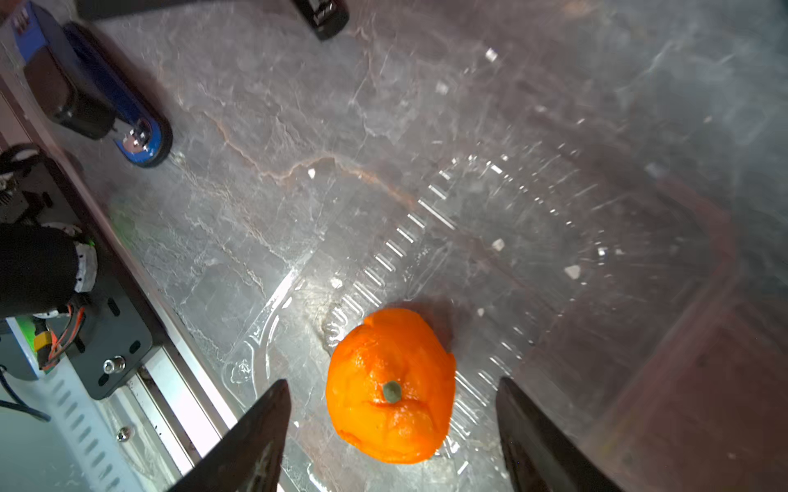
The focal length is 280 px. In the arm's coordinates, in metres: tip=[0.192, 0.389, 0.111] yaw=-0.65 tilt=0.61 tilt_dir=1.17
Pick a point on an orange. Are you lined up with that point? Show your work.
Orange: pixel (390, 388)
Going straight down, the gripper lands at: (403, 367)
Gap right in the image ≈ -0.006 m
Gap up in the image ≈ -0.008 m
Image right, in the arm's axes = (cos(yaw), sin(yaw)) = (cos(-0.65), sin(-0.65)) = (0.796, -0.605)
Image up, in the arm's axes = (-sin(yaw), cos(yaw)) = (0.605, 0.796)
Move = gap right * image right + gap up * image up = -0.006 * (0.796, -0.605) + (-0.008) * (0.605, 0.796) = (-0.010, -0.003) m
Target = tip + move = (0.192, 0.389) + (-0.010, -0.003) = (0.182, 0.386) m
Distance to move = sqrt((-0.010)^2 + (-0.003)^2) = 0.010 m
Lined up (within 0.02 m)? 0.010 < 0.02, so yes
